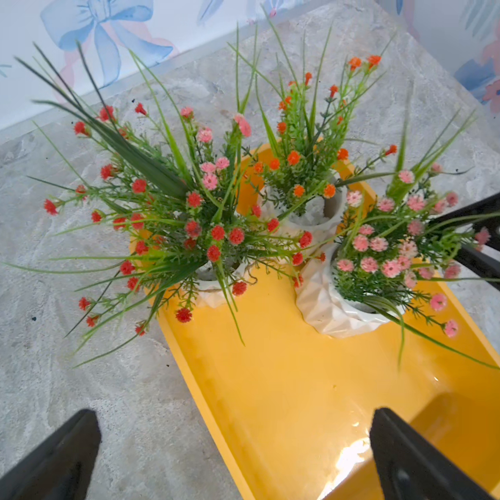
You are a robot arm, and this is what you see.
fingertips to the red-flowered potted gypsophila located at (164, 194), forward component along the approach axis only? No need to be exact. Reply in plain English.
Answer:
To be level with the red-flowered potted gypsophila located at (164, 194), the gripper must still advance 12 centimeters.
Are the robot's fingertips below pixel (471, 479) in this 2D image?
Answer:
No.
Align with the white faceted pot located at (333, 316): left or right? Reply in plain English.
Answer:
Aligning the TCP with the white faceted pot located at (333, 316) requires a shift to the right.
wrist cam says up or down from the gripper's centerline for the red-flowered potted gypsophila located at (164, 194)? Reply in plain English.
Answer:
In the gripper's camera frame, the direction toward the red-flowered potted gypsophila located at (164, 194) is up.
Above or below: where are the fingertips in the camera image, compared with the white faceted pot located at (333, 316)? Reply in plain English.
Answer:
The fingertips appear below the white faceted pot located at (333, 316) in the camera image.
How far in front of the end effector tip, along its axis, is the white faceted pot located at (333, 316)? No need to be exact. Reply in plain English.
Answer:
Along the gripper's pointing direction, the white faceted pot located at (333, 316) lies ahead of the fingertips by 15 centimeters.
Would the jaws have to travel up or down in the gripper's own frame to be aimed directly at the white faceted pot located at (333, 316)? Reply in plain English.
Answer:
In gripper coordinates, the vertical direction toward the white faceted pot located at (333, 316) is down.
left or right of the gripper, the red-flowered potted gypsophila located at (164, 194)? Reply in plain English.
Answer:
Aligning the TCP with the red-flowered potted gypsophila located at (164, 194) requires a shift to the left.
